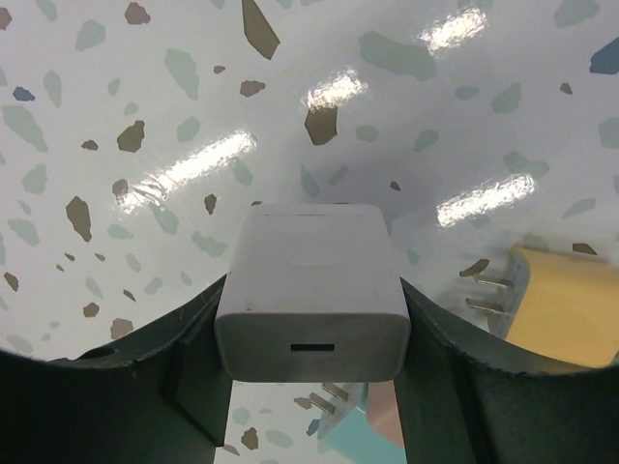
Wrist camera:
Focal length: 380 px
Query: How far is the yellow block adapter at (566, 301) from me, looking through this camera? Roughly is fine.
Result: 0.14 m.
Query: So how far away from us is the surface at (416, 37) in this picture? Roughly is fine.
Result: 0.14 m.
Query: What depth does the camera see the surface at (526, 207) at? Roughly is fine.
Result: 0.16 m.
